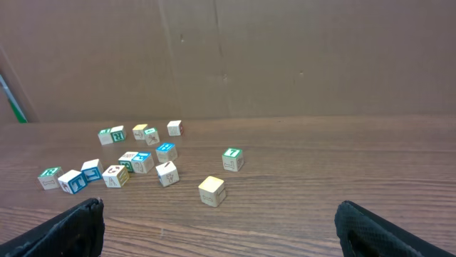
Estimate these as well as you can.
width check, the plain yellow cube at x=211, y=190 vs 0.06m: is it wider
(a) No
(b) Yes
a
